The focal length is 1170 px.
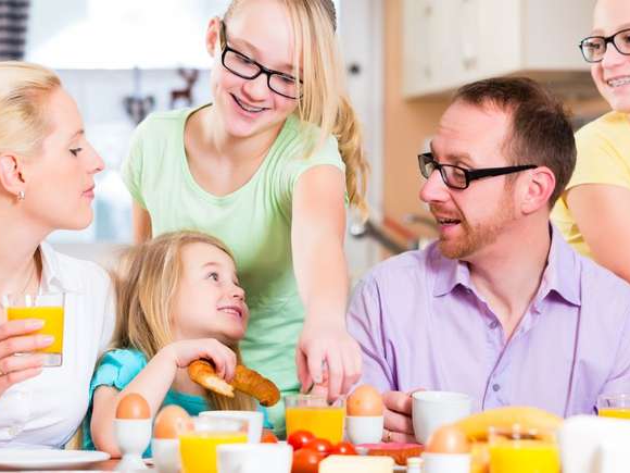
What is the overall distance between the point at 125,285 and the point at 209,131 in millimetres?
385

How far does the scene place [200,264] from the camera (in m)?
2.37

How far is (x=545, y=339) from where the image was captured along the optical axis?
2.30m

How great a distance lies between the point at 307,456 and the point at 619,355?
96cm

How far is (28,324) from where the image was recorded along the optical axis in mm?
1747

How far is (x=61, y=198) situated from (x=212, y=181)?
435 mm

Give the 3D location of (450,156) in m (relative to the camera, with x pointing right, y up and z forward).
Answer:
(0.27, 0.16, 2.30)

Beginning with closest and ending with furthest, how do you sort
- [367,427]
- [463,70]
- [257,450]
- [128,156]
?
[257,450] < [367,427] < [128,156] < [463,70]

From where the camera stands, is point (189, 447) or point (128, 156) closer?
point (189, 447)

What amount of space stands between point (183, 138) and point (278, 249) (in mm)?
327

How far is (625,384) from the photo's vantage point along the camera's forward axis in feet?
7.31

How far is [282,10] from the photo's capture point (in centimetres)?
225

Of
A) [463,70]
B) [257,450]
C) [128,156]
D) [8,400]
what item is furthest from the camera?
[463,70]

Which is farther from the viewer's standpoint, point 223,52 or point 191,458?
point 223,52

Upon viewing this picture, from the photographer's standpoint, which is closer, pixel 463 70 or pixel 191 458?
pixel 191 458

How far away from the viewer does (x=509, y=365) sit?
2288 millimetres

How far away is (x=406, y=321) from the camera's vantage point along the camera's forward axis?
2321mm

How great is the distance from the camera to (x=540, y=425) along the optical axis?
1.39 meters

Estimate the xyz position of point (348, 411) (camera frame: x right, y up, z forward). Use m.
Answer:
(0.05, -0.26, 1.74)

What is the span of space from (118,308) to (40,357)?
1.88 ft

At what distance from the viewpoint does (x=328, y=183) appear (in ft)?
7.46

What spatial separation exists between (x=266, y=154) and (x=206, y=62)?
3.67m

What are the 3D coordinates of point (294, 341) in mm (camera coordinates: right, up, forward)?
(-44, -229, 2534)
